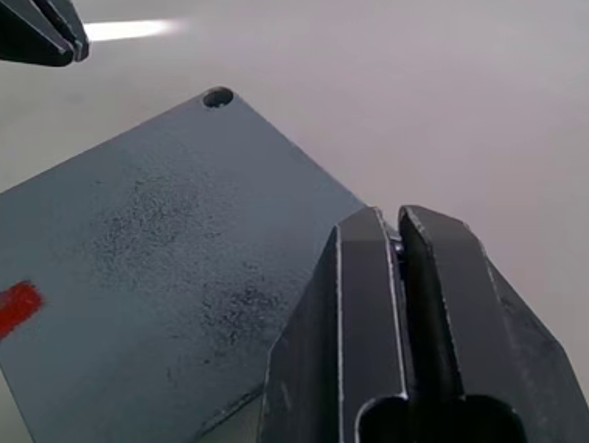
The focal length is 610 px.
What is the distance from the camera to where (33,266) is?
4.89 inches

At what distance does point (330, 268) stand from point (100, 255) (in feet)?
0.204

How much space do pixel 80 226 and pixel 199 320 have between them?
0.118 feet

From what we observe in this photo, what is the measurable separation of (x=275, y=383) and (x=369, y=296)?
0.047ft

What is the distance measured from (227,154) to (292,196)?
2.0 centimetres

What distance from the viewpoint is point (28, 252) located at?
0.127m

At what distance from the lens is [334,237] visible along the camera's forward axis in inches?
3.40

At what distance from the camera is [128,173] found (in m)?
0.136

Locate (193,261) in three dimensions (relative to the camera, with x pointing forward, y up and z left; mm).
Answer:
(119, -8, 19)

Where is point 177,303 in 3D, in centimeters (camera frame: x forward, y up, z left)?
(11.4, -1.5, 2.1)

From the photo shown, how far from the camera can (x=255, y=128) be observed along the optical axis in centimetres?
14.3

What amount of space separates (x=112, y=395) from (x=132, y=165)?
0.055 m

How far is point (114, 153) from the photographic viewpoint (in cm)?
14.5

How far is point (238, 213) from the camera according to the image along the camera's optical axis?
0.125 meters

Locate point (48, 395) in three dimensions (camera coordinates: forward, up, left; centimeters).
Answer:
(10.5, -2.9, 4.1)

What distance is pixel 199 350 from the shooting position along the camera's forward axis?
0.108 m

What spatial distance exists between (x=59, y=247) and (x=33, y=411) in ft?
0.114

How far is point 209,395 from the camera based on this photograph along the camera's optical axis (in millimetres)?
102
